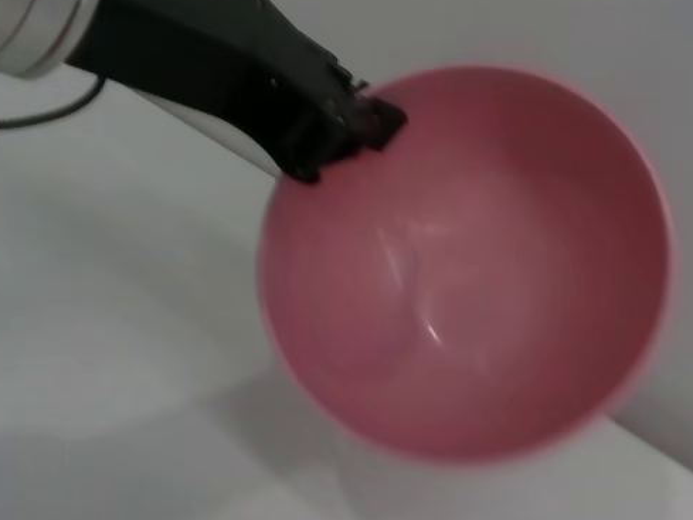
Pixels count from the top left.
Q: Could you estimate how far the spot at pixel column 309, row 415 is from the camera? Use inches.
A: ~17.0 in
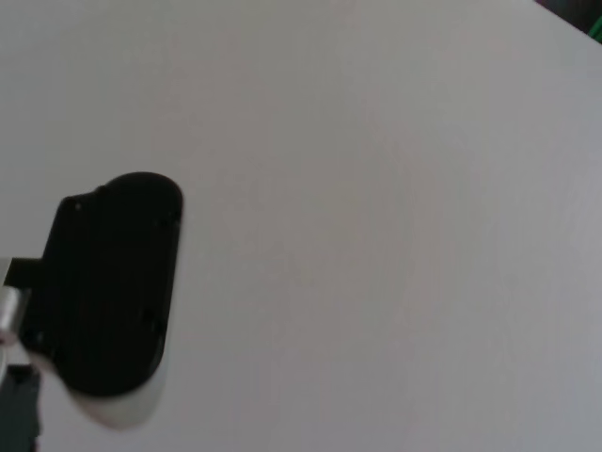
Q: Could you estimate how far the spot at pixel column 578, row 67 is from the camera? Use inches.
A: ~35.6 in
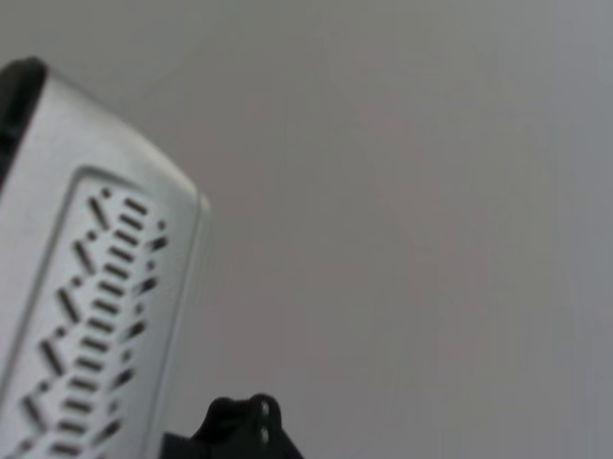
Q: Could you estimate how far the spot at pixel column 463, row 41 is from the camera? Use inches.
A: ~27.3 in
